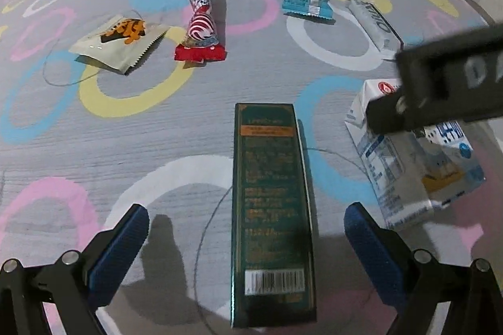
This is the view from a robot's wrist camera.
### Is the width of the dark green box above 2.6 inches? True or false?
false

### Along the viewing direction, how far away is the ringed bedspread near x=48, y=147 in inches?
roughly 5.3 inches

### How far would I have to move to get from the dark green box near x=272, y=212 to the red candy wrapper near x=201, y=19 in a straight line in inches?
roughly 6.1 inches

### Which lies at a shorter distance from the camera: the blue wrapper near x=306, y=1 or the dark green box?
the dark green box

